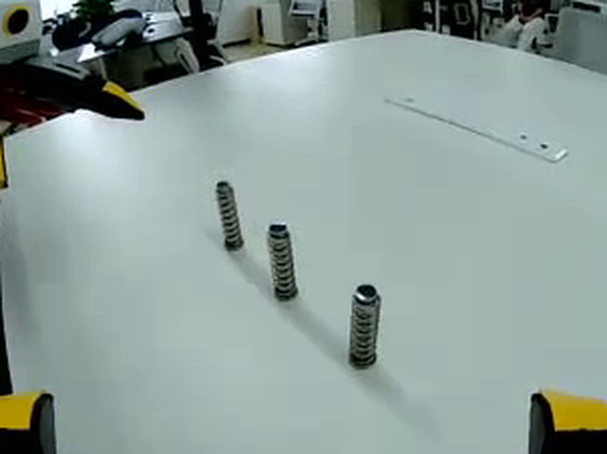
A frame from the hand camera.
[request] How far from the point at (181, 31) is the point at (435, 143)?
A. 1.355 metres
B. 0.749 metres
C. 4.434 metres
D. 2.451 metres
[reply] B.
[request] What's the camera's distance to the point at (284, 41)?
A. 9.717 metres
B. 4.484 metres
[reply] B.
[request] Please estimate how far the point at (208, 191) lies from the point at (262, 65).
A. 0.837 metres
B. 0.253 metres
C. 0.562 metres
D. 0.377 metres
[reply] C.
